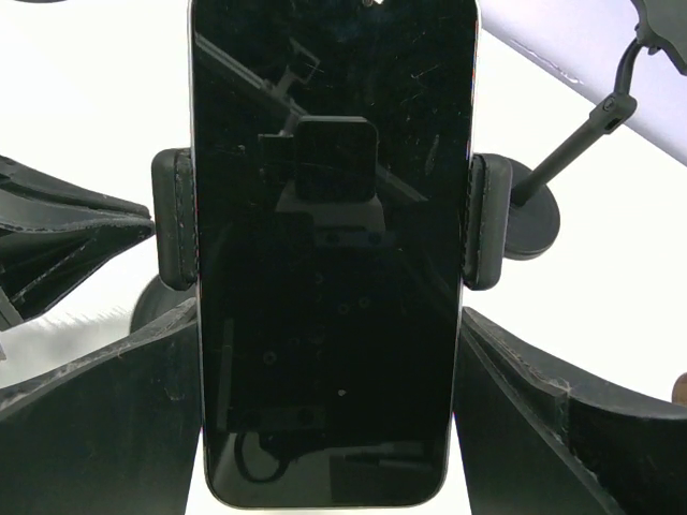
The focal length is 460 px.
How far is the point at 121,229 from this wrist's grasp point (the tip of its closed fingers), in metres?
0.127

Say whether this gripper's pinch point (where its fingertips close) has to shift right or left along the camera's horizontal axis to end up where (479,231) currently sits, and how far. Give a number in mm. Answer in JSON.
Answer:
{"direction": "right", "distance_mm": 38}

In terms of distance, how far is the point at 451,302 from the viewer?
11.5cm

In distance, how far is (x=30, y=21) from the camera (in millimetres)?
387

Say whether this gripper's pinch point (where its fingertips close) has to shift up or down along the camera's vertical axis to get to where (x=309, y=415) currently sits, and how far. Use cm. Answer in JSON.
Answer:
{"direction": "down", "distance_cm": 2.3}

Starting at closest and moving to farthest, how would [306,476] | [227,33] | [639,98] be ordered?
[227,33] → [306,476] → [639,98]

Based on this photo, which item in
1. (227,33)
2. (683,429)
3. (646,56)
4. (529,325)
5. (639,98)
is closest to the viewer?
(683,429)

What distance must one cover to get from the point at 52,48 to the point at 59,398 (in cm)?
42.2

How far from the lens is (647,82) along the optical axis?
0.559 m

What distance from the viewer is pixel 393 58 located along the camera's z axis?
0.100 m

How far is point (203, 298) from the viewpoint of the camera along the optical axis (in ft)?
0.366

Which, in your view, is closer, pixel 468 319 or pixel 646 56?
pixel 468 319

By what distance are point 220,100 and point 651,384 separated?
1.533 ft

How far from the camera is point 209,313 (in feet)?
0.368

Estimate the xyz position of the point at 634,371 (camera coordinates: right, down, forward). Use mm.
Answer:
(265, 104, 421)

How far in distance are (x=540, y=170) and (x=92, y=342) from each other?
376 millimetres

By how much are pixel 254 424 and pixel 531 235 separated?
1.252 feet

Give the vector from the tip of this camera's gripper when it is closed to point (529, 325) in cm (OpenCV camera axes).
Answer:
(16.8, 4.2, 25.8)

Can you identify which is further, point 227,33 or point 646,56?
point 646,56

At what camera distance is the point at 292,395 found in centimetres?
11.8

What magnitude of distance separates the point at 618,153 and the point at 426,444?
56.3cm

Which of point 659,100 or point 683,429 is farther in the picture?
point 659,100

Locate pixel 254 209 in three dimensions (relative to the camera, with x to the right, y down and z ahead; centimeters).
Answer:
(-2.1, -1.1, 10.7)

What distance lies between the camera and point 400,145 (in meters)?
0.105

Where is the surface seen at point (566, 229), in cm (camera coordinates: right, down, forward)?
(22.8, -2.9, 47.4)

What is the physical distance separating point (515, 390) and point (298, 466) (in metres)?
0.063

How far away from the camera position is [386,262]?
0.112 meters
